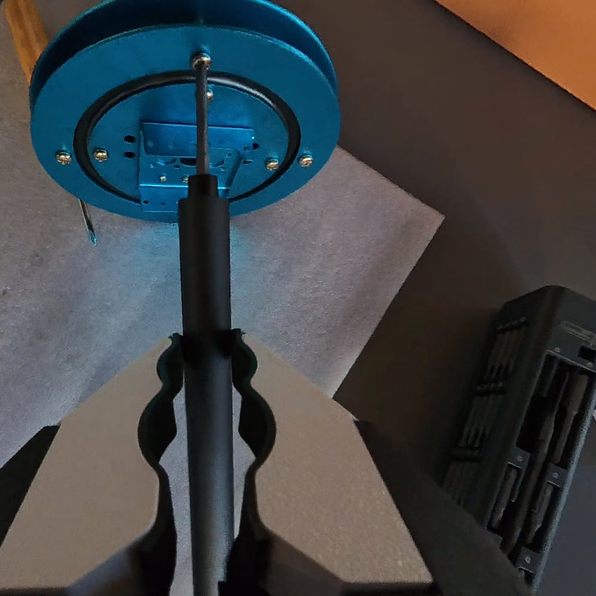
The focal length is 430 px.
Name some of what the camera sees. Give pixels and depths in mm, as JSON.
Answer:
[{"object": "black bit case", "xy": [531, 429], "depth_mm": 215}, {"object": "screw", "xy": [202, 57], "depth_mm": 141}, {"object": "blue disc", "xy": [183, 105], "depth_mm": 160}, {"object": "black screwdriver", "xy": [205, 284], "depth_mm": 142}, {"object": "yellow-handled screwdriver", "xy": [23, 32], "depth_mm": 235}]

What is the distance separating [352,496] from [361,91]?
0.271m

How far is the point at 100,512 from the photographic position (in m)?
0.064

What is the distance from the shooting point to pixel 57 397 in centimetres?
19.4

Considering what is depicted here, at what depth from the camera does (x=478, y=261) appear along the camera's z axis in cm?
28.1

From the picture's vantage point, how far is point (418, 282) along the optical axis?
10.52 inches

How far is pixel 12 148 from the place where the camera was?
0.230m

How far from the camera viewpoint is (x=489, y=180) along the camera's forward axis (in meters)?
0.300

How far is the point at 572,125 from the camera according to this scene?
32.7cm

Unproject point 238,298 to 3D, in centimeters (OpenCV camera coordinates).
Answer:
(-3.4, 0.3, 23.5)

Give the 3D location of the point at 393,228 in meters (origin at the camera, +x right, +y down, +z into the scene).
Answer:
(0.049, -0.035, 0.273)

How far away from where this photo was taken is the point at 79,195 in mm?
189

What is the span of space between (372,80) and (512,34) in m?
0.087
